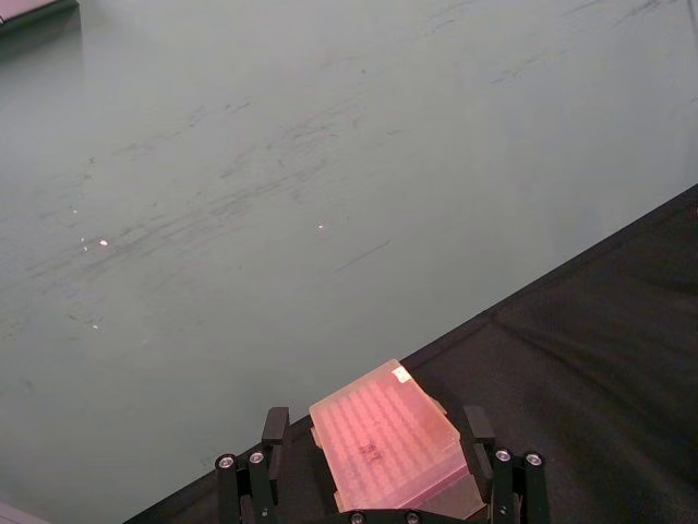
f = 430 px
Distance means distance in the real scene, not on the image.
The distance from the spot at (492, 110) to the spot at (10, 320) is 84.4 cm.
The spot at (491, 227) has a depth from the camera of 85.5 cm.
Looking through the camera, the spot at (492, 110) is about 79.2 cm away.
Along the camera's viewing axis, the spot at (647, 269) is 38.5 cm out.
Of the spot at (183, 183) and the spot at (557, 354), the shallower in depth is the spot at (557, 354).
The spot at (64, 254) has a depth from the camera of 60.6 cm.
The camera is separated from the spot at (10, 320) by 59.6 cm.
